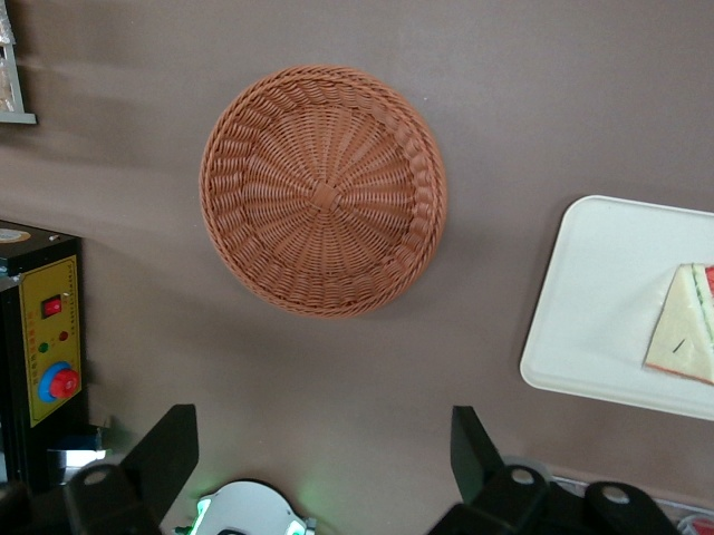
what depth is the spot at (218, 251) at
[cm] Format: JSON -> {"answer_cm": 54.4}
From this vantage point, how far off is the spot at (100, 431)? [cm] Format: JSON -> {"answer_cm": 66.4}
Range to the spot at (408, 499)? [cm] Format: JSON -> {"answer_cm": 68.8}
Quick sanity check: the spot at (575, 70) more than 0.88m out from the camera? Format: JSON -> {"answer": false}
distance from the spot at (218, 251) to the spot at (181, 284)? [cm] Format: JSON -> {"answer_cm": 12.1}
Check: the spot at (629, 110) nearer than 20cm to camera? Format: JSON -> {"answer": false}
